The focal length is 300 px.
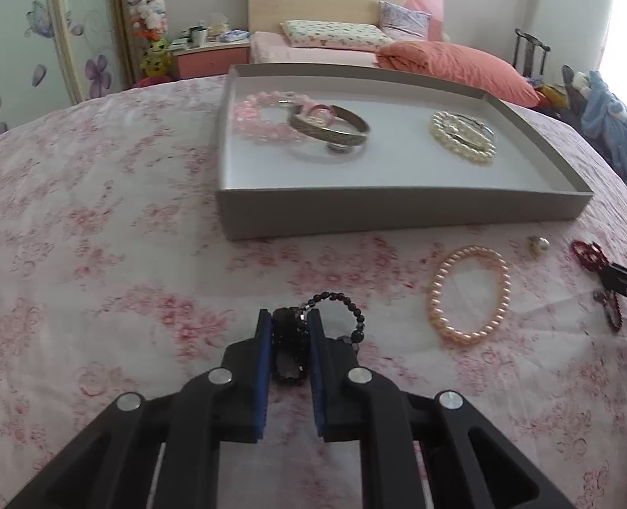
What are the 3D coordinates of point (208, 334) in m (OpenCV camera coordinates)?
(-0.046, 0.036, 0.124)

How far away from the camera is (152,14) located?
1.190 metres

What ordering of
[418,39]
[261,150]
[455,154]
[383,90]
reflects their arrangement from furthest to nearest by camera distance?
[418,39] > [383,90] > [455,154] > [261,150]

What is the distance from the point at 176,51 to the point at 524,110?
182.1 cm

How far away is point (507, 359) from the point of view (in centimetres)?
12.7

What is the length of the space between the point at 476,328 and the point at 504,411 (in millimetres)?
47

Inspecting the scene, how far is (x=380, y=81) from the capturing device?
0.290 meters

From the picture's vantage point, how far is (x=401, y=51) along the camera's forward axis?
109.9cm

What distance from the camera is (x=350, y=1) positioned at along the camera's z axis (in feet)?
4.993

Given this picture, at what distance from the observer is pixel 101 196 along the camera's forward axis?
170 mm

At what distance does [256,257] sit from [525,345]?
0.159m

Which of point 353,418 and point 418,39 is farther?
point 418,39

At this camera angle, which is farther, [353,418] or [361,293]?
[361,293]

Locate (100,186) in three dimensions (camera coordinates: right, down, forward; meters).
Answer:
(-0.156, -0.050, 0.176)

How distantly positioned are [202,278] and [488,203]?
0.572ft

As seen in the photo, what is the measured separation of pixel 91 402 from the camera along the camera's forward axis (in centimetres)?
9.3

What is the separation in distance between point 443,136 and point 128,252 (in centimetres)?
27.1

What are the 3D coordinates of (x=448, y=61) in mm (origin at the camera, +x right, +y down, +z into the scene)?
(574, -780, 945)

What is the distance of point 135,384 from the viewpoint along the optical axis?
0.339 ft

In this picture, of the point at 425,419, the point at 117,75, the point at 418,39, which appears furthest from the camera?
the point at 418,39

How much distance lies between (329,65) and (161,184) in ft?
0.706

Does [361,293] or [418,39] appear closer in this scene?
[361,293]

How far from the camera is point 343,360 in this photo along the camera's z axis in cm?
8.3
